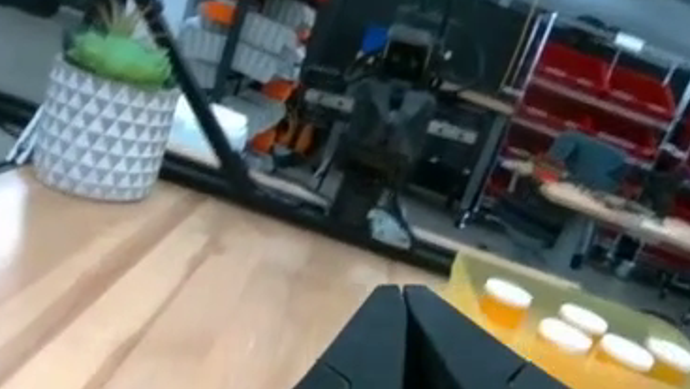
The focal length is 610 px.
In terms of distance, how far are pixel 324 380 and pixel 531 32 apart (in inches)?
179.90

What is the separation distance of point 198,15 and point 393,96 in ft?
7.610

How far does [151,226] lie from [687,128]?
428.6 centimetres

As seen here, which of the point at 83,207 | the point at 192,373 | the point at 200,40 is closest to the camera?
the point at 192,373

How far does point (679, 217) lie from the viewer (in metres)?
3.611

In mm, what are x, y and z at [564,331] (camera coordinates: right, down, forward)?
(193, 121, 534)

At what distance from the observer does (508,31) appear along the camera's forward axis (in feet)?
14.192

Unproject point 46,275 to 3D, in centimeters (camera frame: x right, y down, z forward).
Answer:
(-22.9, 6.2, 46.2)

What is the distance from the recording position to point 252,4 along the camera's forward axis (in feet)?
8.880

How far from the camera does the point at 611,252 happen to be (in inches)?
168.08

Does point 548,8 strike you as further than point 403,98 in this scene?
Yes

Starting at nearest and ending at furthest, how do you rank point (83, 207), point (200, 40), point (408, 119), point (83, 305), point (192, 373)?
point (192, 373)
point (83, 305)
point (408, 119)
point (83, 207)
point (200, 40)

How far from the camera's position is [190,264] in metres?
0.567

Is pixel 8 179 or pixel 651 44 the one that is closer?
pixel 8 179

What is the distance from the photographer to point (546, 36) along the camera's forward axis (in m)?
4.213

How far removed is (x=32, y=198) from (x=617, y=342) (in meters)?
0.562

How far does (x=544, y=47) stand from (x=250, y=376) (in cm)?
420.8

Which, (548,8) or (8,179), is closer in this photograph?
(8,179)

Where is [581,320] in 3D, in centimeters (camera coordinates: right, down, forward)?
(22.3, 11.9, 57.5)

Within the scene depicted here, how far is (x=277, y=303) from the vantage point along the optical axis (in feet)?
1.804

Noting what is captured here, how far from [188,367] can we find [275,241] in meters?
0.297

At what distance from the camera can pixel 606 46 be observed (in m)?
4.306

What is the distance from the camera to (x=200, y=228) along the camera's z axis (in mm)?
661
